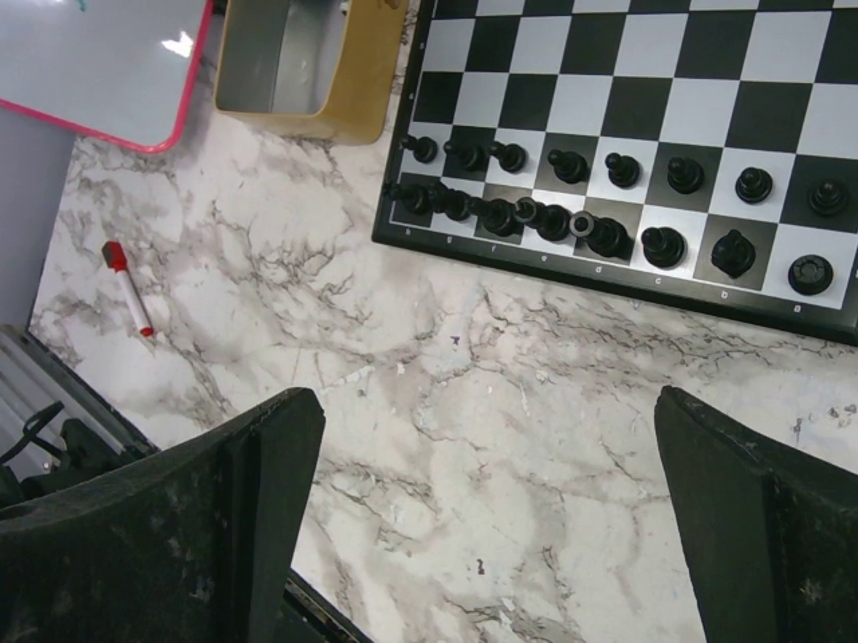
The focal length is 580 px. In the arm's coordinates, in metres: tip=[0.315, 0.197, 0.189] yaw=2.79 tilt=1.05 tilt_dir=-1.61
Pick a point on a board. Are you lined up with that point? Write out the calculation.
Board: at (776, 86)
Where the gripper would land if lowered vertically: (657, 389)
Gap right in the image ≈ 0.065 m
Gap up in the image ≈ 0.138 m
Image right, in the arm's axes = (cos(yaw), sin(yaw)) = (cos(2.79), sin(2.79)) = (-0.939, 0.344)
Image up, in the arm's axes = (-sin(yaw), cos(yaw)) = (-0.344, -0.939)
Move = gap right × image right + gap up × image up = 0.065 × (-0.939, 0.344) + 0.138 × (-0.344, -0.939) = (-0.109, -0.107) m
New position = tip + move = (0.315, 0.197) + (-0.109, -0.107) = (0.206, 0.090) m
Distance to move = √((-0.109)² + (-0.107)²) = 0.153 m
Lined up (within 0.02 m)? 0.153 ≥ 0.02, so no
